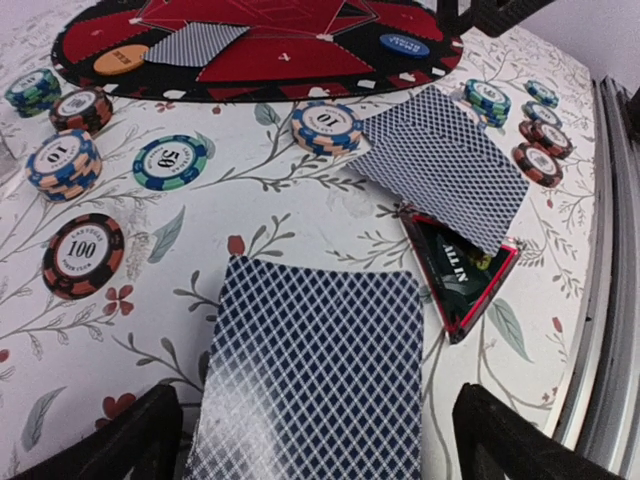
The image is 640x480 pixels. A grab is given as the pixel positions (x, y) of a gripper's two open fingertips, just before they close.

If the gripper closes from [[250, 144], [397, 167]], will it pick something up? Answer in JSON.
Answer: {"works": false, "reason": "slips"}

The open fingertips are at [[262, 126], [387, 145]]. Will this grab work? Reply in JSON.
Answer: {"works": true}

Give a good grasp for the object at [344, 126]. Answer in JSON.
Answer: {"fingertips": [[274, 123], [377, 141]]}

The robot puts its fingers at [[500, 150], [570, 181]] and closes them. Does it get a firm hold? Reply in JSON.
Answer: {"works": true}

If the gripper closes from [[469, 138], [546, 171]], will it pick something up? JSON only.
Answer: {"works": false, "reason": "finger_hits_object"}

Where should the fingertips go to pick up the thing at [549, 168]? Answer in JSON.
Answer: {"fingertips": [[504, 139], [569, 193]]}

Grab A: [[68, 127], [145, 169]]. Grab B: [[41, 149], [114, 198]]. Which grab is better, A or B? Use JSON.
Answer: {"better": "B", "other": "slips"}

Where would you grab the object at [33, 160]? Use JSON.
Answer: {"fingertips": [[22, 206], [115, 145]]}

